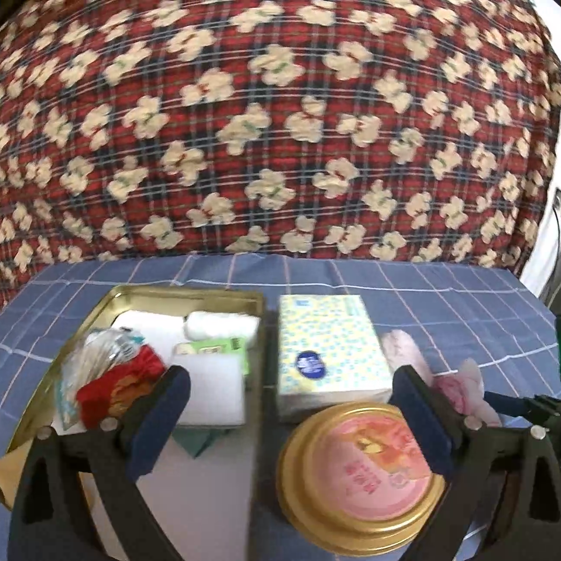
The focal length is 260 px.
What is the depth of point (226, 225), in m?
0.425
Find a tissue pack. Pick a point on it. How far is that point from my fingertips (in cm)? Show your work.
Where the fingertips would meet: at (289, 363), depth ≈ 13.1 cm
Tissue pack: at (328, 350), depth ≈ 21.3 cm
Ahead = object depth - fingertip depth = 21.3 - 13.1 = 8.2 cm
Right of the fingertips ≈ 3.2 cm
Down from the fingertips ≈ 1.1 cm
Distance = sqrt(ahead^2 + right^2 + down^2) = sqrt(8.2^2 + 3.2^2 + 1.1^2) = 8.9 cm
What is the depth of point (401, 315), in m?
0.355
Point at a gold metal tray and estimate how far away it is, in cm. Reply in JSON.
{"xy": [250, 302], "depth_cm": 29.0}
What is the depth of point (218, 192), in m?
0.385
